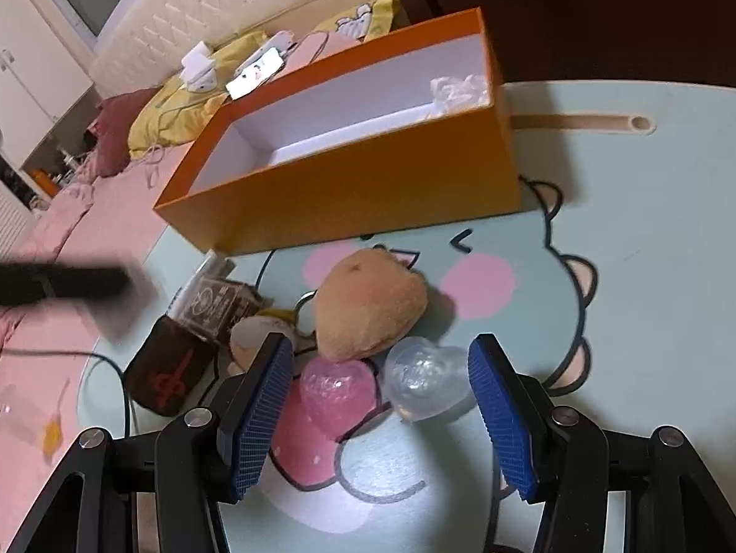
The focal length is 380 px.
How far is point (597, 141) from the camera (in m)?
0.19
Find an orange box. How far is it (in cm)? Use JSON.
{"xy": [336, 149], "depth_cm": 16.6}
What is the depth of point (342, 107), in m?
0.29
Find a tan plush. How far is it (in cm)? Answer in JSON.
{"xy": [367, 304], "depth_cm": 15.4}
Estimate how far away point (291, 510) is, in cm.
13.8
